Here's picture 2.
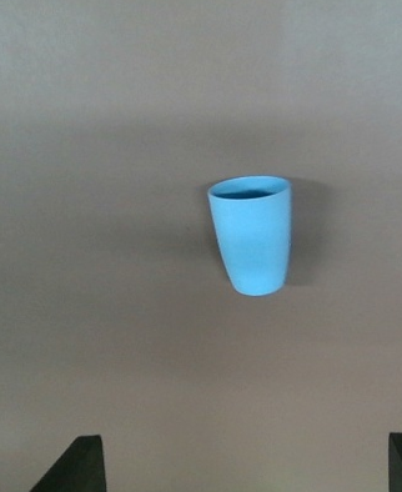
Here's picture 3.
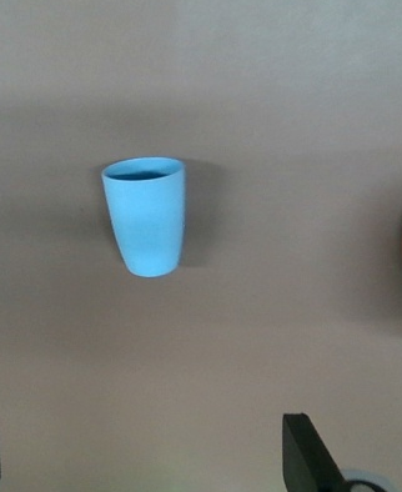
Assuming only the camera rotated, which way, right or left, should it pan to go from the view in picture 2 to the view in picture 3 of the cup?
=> right
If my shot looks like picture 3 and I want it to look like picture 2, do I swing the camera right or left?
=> left
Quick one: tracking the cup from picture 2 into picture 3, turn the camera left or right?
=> left
